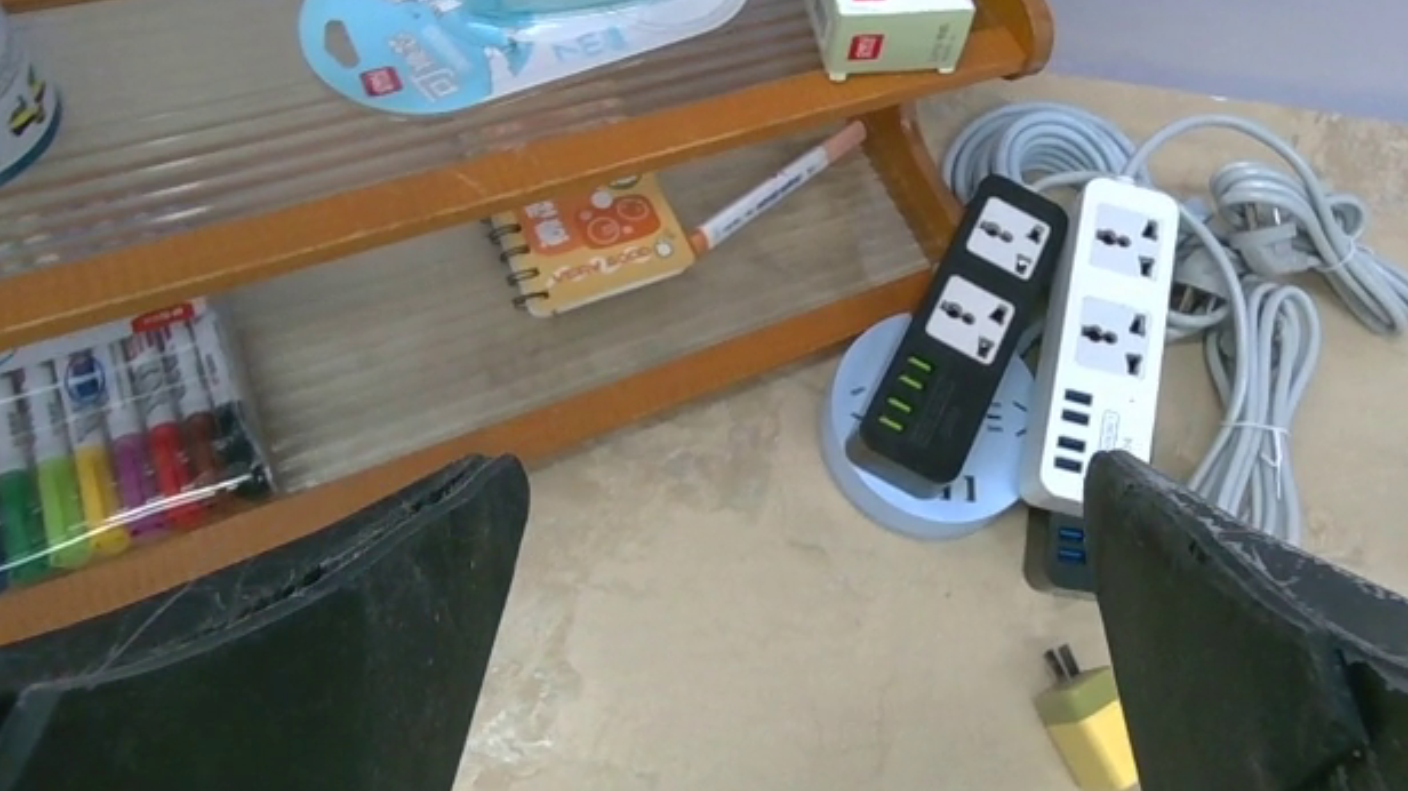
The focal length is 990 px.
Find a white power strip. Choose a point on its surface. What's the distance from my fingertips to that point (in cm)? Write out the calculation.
Where the fingertips would meet: pixel (799, 475), depth ≈ 14.8 cm
White power strip: pixel (1102, 346), depth ≈ 45.1 cm
Ahead = object depth - fingertip depth = 45.1 - 14.8 = 30.3 cm
Right of the fingertips ≈ 12.3 cm
Down from the fingertips ≈ -0.8 cm
Straight-line distance = √(ahead² + right² + down²) = √(30.3² + 12.3² + (-0.8)²) = 32.7 cm
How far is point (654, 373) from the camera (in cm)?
45.3
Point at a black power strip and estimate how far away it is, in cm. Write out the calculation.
Location: (995, 275)
Edge pixels: (915, 313), (1009, 361)
Apparent span = √((1009 - 915)² + (361 - 313)²) = 106 px
Real span ≈ 4.8 cm
Distance from the camera = focal length · real span / apparent span = 990 · 4.8 / 106 = 44.8 cm
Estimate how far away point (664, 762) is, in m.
0.40
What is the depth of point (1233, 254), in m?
0.53
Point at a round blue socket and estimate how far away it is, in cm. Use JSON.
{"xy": [933, 517], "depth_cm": 44.9}
